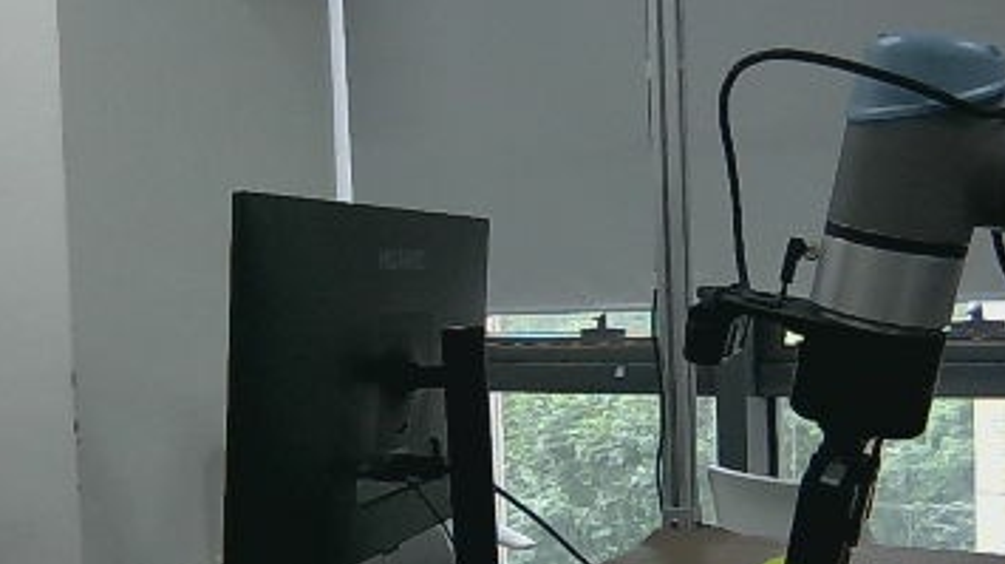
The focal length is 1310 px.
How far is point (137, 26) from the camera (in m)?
2.40
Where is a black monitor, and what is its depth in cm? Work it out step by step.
Pixel: (358, 301)
Opposite edges: (361, 560), (371, 209)
Size in pixels = √((371 - 361)² + (560 - 209)²) = 351 px
Actual size ≈ 31.0 cm
Depth = focal length × actual size / size in pixels = 1310 × 31.0 / 351 = 115.7 cm
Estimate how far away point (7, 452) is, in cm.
234.0
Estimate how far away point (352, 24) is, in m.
2.98
